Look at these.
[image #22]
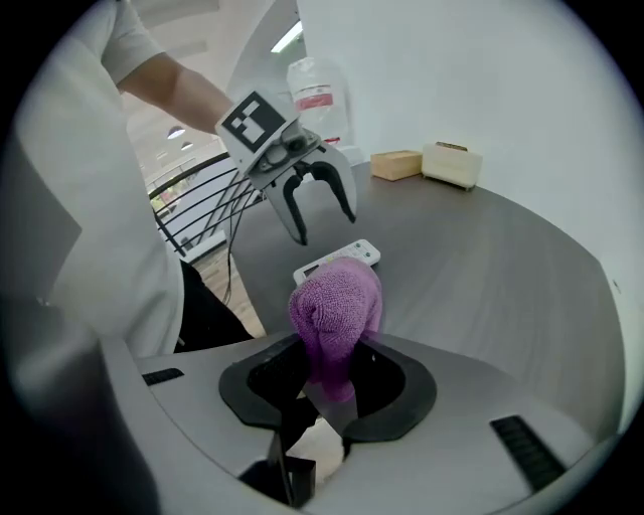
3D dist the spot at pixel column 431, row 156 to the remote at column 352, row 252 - 51.7 centimetres.
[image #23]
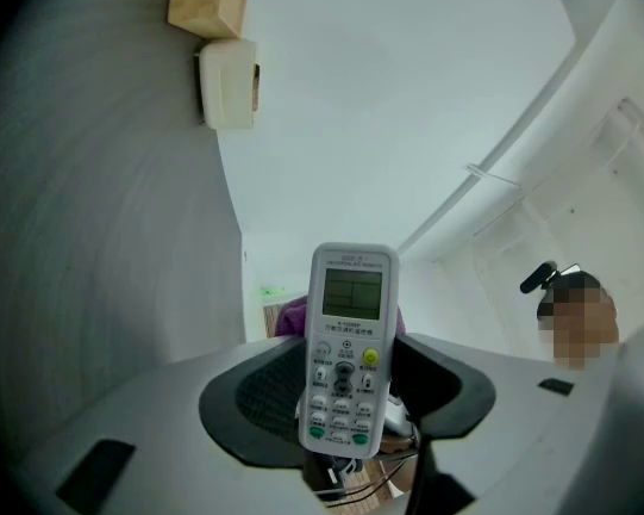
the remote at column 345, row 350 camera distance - 10.2 centimetres.
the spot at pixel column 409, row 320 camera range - 184.9 centimetres.
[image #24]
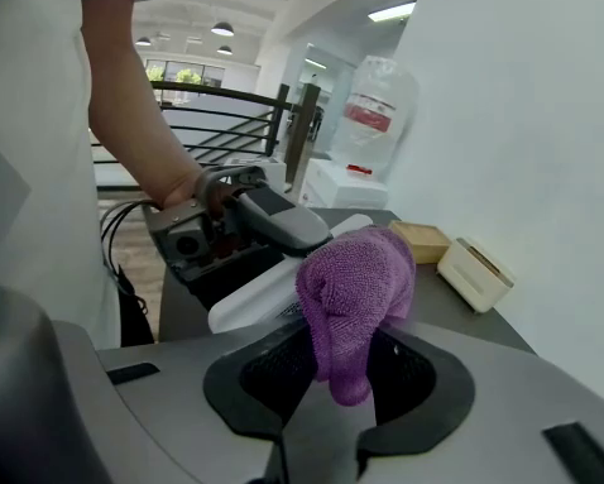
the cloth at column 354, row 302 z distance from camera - 7.9 centimetres.
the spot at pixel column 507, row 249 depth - 36.8 centimetres.
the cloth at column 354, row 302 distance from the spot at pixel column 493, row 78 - 83.6 centimetres.
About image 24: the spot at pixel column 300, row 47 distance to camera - 278.4 centimetres.
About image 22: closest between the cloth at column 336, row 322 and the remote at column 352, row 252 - The cloth.
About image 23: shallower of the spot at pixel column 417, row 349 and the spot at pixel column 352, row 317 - The spot at pixel column 417, row 349.
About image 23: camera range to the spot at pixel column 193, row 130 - 31.0 centimetres.
